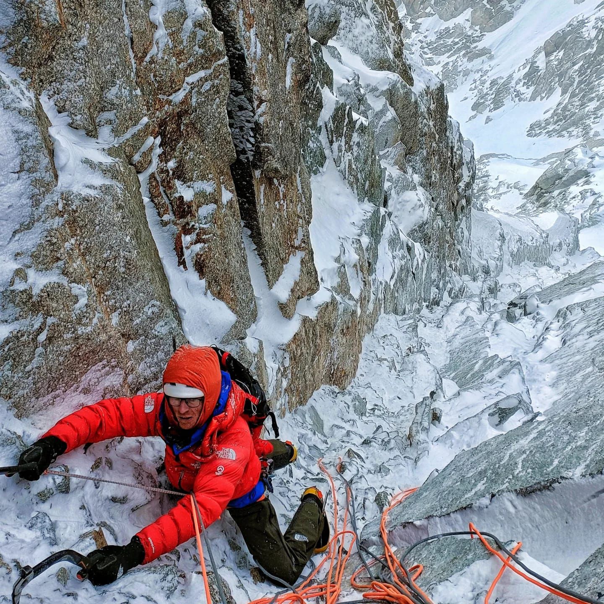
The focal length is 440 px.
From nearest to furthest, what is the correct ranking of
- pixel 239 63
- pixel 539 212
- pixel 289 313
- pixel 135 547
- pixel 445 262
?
pixel 135 547 → pixel 239 63 → pixel 289 313 → pixel 445 262 → pixel 539 212

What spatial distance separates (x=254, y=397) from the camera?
3.64 meters

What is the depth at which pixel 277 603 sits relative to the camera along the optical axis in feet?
9.80

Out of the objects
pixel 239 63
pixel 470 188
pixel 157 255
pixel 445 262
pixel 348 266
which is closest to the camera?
pixel 157 255

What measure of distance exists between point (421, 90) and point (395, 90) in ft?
8.70

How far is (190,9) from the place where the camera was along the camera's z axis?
176 inches

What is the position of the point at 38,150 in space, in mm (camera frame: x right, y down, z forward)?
(-1753, -1008, 2922)

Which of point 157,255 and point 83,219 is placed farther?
point 157,255

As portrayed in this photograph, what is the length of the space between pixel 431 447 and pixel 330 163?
266 inches

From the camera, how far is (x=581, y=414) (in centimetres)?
422

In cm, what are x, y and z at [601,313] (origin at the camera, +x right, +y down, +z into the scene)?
(603, 22, 884)

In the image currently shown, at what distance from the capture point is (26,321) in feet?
9.47

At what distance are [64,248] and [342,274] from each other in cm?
606

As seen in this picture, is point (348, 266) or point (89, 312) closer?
point (89, 312)

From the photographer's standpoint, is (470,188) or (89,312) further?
(470,188)

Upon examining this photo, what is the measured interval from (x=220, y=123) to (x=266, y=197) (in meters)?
1.40

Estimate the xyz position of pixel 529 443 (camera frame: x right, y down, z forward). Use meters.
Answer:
(2.11, 1.31, 4.07)

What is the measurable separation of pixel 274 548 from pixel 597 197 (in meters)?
48.3

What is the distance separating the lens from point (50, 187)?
3.04 meters

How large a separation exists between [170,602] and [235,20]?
5695 mm

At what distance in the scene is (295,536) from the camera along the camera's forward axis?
12.3 ft

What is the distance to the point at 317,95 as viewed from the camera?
935 centimetres

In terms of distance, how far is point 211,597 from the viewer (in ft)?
8.77
